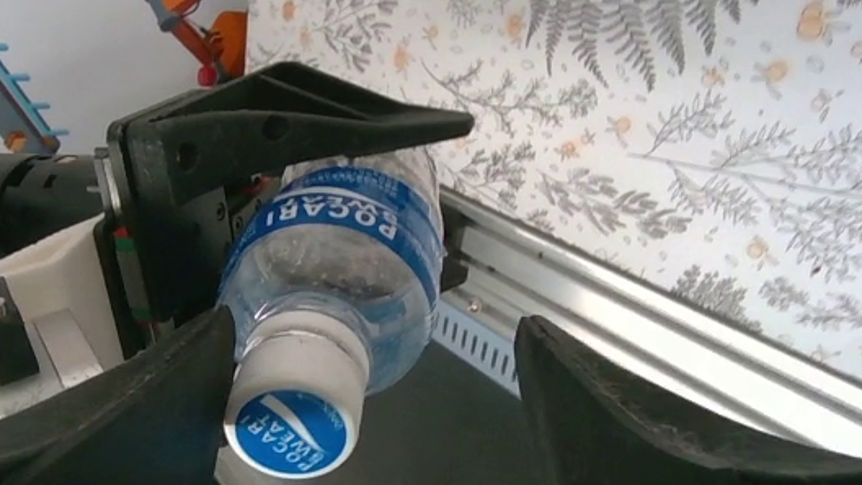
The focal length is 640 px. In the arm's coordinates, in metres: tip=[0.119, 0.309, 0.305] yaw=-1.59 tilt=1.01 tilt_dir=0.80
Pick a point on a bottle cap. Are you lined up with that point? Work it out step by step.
Bottle cap: at (289, 428)
Going straight down, the gripper lands at: (374, 325)
Error right in the picture ≈ 0.002 m
Error up in the picture ≈ -0.017 m
Picture right, in the arm's axes = (cos(yaw), sin(yaw)) = (cos(-1.59), sin(-1.59)) = (-0.019, -1.000)
Picture up, in the arm's axes = (-sin(yaw), cos(yaw)) = (1.000, -0.019)
Move = error right × picture right + error up × picture up = 0.002 × (-0.019, -1.000) + (-0.017) × (1.000, -0.019) = (-0.017, -0.002) m
Goal = tip + move = (0.119, 0.309) + (-0.017, -0.002) = (0.102, 0.307) m
Distance to move = √((-0.017)² + (-0.002)²) = 0.017 m
Lined up (within 0.02 m)? 0.017 < 0.02, so yes
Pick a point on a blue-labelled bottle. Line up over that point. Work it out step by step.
Blue-labelled bottle: at (338, 262)
Going straight down, the gripper lands at: (374, 325)
Error right in the picture ≈ -0.020 m
Error up in the picture ≈ 0.010 m
Picture right, in the arm's axes = (cos(yaw), sin(yaw)) = (cos(-1.59), sin(-1.59)) = (-0.019, -1.000)
Picture up, in the arm's axes = (-sin(yaw), cos(yaw)) = (1.000, -0.019)
Move = error right × picture right + error up × picture up = -0.020 × (-0.019, -1.000) + 0.010 × (1.000, -0.019) = (0.010, 0.020) m
Goal = tip + move = (0.119, 0.309) + (0.010, 0.020) = (0.129, 0.329) m
Distance to move = √(0.010² + 0.020²) = 0.022 m
Lined up before moving (within 0.02 m)? 0.022 ≥ 0.02, so no
